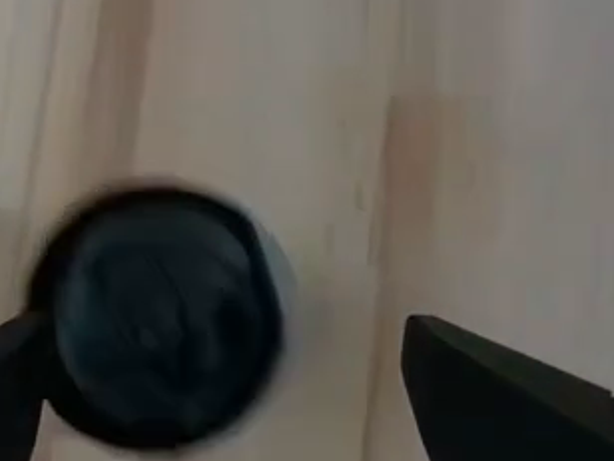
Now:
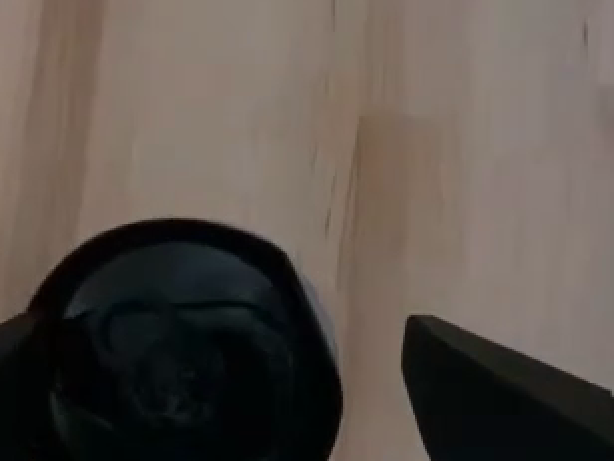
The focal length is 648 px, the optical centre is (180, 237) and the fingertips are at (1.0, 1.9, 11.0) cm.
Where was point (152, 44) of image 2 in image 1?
[197, 40]
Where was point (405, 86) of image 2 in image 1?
[437, 68]
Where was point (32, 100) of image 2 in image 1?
[91, 95]
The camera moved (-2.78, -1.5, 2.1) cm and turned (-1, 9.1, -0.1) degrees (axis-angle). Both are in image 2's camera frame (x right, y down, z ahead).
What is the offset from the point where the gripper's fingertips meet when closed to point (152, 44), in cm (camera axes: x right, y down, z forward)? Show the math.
Match in image 1: (197, 40)
Lens distortion: small
Corrected for the turn = (197, 40) rotated by (1, -9.1, 0.1) degrees = (94, 26)
Disparity in x = 94 - 152 = -58 px
Pixels from centre = 94 - 180 = -86 px
Depth = (focal length * move right - pixels from centre * move ahead) / disparity = (648 * (-2.78) - (-86) * 2.1) / (-58) = (-1801.44 - (-180.6)) / (-58) = -1620.84 / (-58) = 27.9 cm
Right of the camera = (x - centre x) * depth / focal length = (152 - 180) * 27.9 / 648 = -1.2 cm
Down from the camera = (y - centre y) * depth / focal length = (44 - 237) * 27.9 / 648 = -8.3 cm
Offset = (right, down, depth) - fingertips = (-1.2, -8.3, 27.9) - (1.0, 1.9, 11.0) = (-2.2, -10.2, 16.9) cm
Would the fingertips close on that exact spot? no
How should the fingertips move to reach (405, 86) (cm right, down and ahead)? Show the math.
Match in image 1: (437, 68)
Lens distortion: small
Corrected for the turn = (437, 68) rotated by (1, -9.1, 0.1) degrees = (325, 65)
Disparity in x = 325 - 405 = -80 px
Pixels from centre = 325 - 180 = 145 px
Depth = (focal length * move right - pixels from centre * move ahead) / disparity = (648 * (-2.78) - 145 * 2.1) / (-80) = (-1801.44 - 304.5) / (-80) = -2105.94 / (-80) = 26.3 cm
Right of the camera = (x - centre x) * depth / focal length = (405 - 180) * 26.3 / 648 = 9.1 cm
Down from the camera = (y - centre y) * depth / focal length = (86 - 237) * 26.3 / 648 = -6.1 cm
Offset = (right, down, depth) - fingertips = (9.1, -6.1, 26.3) - (1.0, 1.9, 11.0) = (8.1, -8.0, 15.3) cm
Would the fingertips close on that exact spot? no
